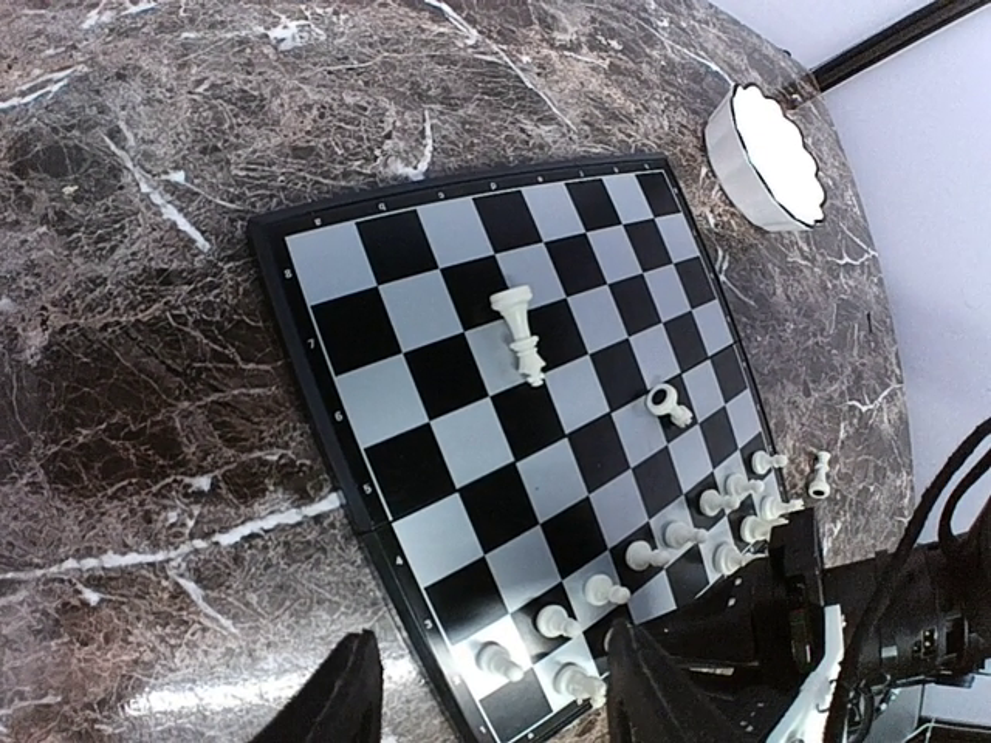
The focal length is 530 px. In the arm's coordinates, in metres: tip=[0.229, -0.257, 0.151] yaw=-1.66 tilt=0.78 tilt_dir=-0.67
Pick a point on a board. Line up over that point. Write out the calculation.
Board: at (497, 491)
Spot straight below the gripper: (338, 561)
Offset right in the picture ~ 0.068 m
Offset up in the picture ~ 0.031 m
Picture right, in the arm's axes = (cos(yaw), sin(yaw)) = (cos(-1.66), sin(-1.66)) = (-0.089, -0.996)
Picture up, in the arm's axes = (-sin(yaw), cos(yaw)) = (0.996, -0.089)
Move = offset right * picture right + offset up * picture up = 0.068 * (-0.089, -0.996) + 0.031 * (0.996, -0.089) = (0.025, -0.070) m
New position = tip + move = (0.229, -0.257) + (0.025, -0.070) = (0.254, -0.327) m
Length of the move = sqrt(0.025**2 + (-0.070)**2) = 0.074 m
Lined up already (within 0.02 m)? 0.074 >= 0.02, so no
